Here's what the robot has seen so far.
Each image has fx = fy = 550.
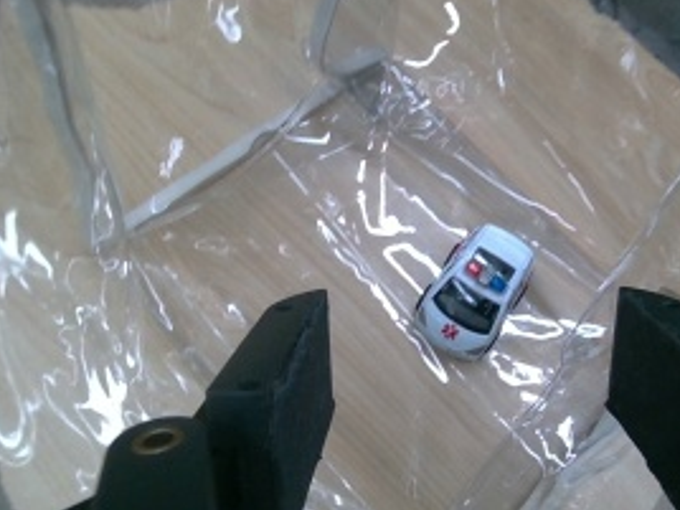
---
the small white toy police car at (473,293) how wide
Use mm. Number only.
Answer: 36
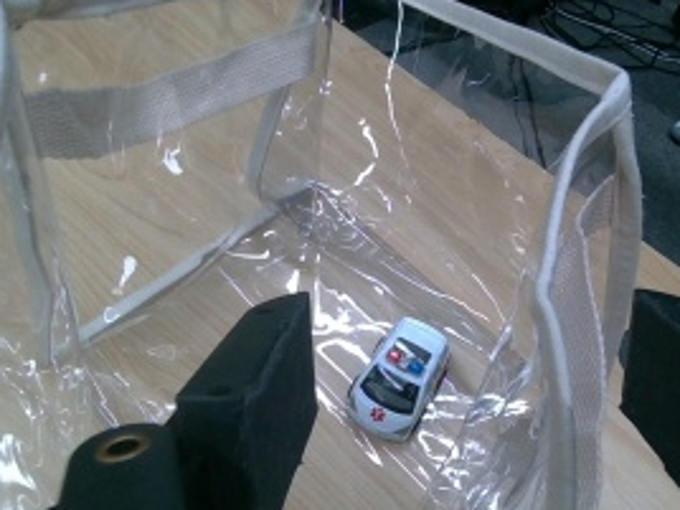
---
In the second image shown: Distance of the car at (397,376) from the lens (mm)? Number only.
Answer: 285
